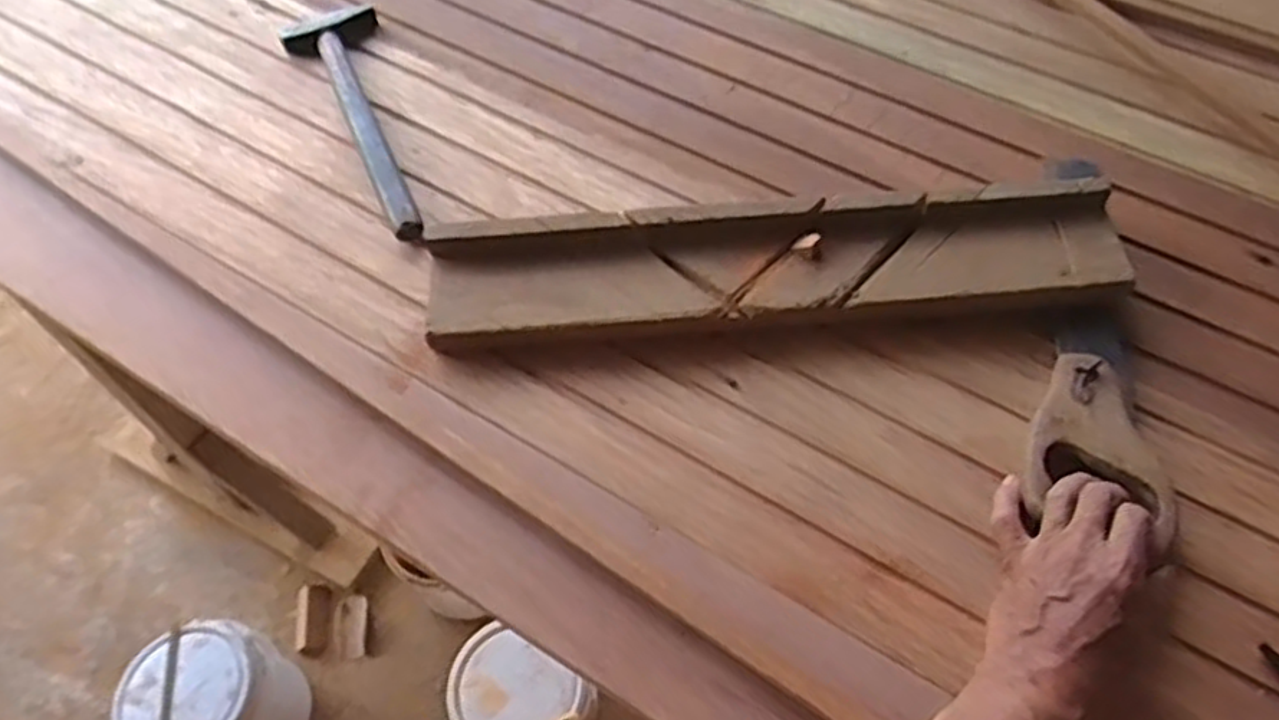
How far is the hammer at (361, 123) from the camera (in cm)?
79.1
